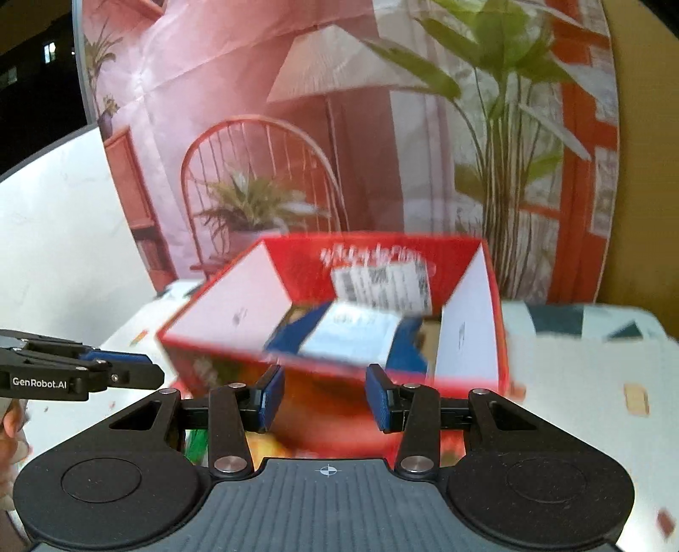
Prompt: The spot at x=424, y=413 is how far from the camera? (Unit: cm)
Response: I'd estimate 7.7 cm.

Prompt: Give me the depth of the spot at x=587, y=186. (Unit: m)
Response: The spot at x=587, y=186 sits about 0.361 m away.

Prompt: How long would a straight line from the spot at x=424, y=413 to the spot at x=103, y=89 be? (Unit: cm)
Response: Just about 104.8 cm.

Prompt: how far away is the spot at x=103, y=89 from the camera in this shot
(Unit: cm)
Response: 58.9 cm or so.

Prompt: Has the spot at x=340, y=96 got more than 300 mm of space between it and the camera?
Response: yes

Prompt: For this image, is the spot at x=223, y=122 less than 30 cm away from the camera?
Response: no

